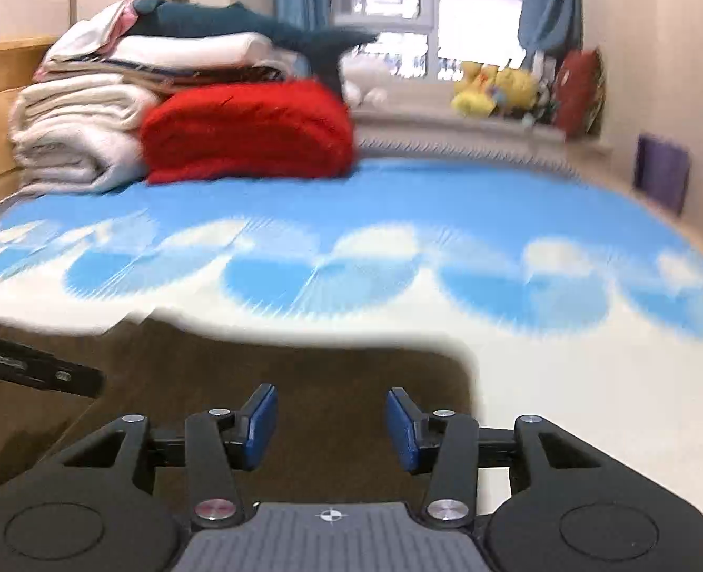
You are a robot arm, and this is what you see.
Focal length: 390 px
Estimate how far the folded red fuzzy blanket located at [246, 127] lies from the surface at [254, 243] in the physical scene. 43.7 centimeters
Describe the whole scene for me The camera looks over a dark two-fingered gripper with blue tips at a bed with a blue and white patterned cover and a brown cloth in front. Folded blankets and other fabrics are piled at the far left. Behind the bed there's a bright window with blue curtains, and yellow plush toys sit near the sill.
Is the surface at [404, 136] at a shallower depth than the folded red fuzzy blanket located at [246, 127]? No
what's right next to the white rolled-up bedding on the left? a folded red blanket
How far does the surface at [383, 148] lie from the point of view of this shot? 135.4 centimeters
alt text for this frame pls A gripper's view across a bed in a room with a window at the back.
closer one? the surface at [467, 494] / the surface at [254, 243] The surface at [467, 494]
